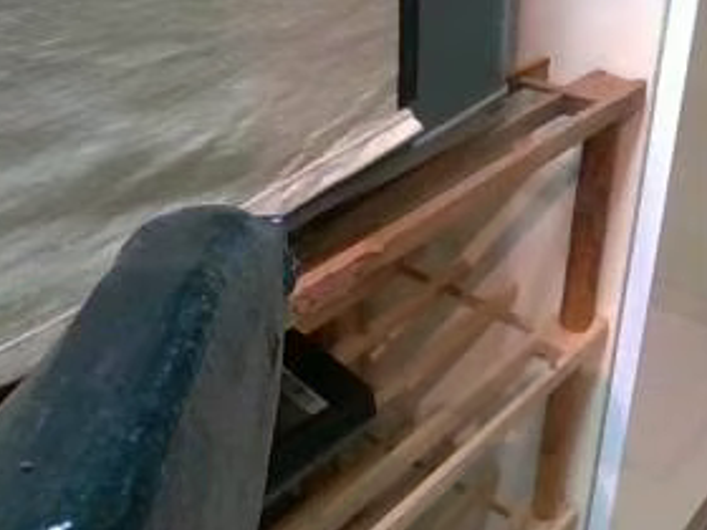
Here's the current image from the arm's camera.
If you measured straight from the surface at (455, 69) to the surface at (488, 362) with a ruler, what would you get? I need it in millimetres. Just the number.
292
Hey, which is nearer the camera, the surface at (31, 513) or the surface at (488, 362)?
surface at (31, 513)
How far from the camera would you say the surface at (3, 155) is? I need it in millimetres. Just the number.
318
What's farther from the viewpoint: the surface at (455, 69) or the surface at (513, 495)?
surface at (513, 495)
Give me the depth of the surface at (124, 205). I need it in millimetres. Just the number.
358
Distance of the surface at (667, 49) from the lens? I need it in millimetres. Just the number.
600
